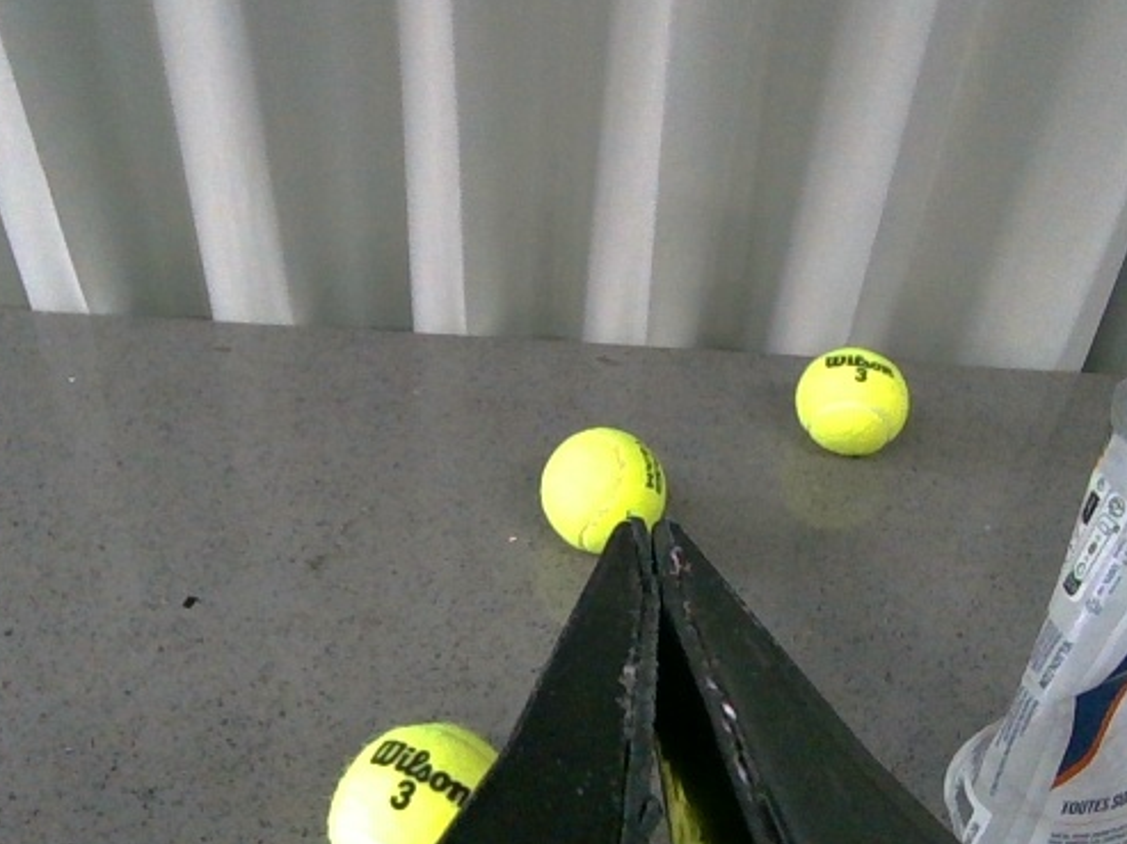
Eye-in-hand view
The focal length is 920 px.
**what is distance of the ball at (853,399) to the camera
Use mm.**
Its depth is about 567 mm.

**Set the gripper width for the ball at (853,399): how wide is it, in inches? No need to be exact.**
Looks like 3 in.

